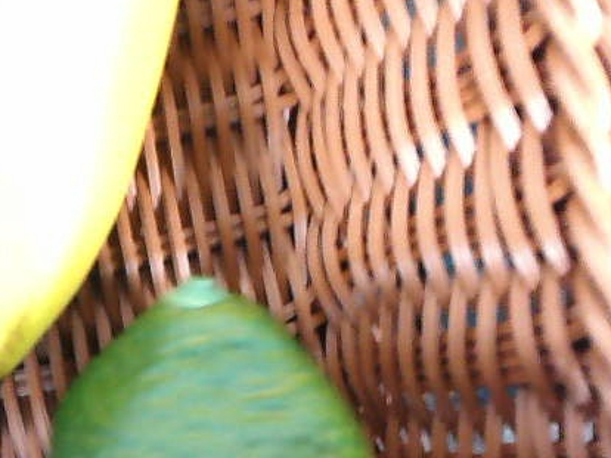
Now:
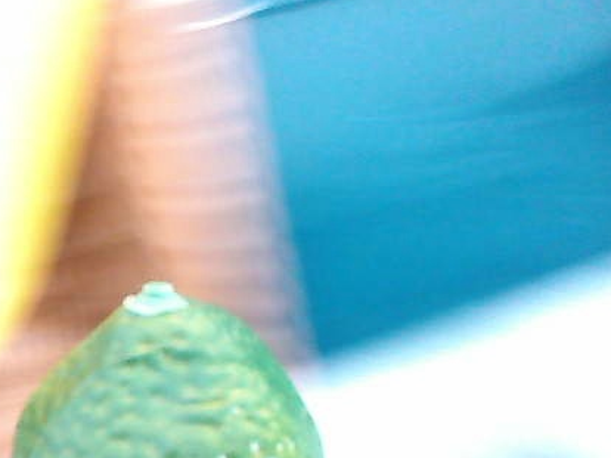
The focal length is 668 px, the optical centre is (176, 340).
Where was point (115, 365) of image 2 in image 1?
moved
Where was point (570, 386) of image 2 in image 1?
out of view
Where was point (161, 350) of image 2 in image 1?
moved
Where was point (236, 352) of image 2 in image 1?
moved
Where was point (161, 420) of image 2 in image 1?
moved
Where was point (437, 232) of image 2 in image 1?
out of view
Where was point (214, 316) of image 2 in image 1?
moved
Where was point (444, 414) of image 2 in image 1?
out of view
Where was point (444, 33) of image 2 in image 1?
out of view
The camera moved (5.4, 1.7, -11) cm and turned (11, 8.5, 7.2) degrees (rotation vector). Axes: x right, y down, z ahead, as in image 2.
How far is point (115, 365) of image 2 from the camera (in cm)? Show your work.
Match in image 1: it moved, so can't triangulate
Depth by eye ≈ 9.2 cm
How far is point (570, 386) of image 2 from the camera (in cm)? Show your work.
Match in image 1: out of view, so can't triangulate
Depth by eye ≈ 30.9 cm
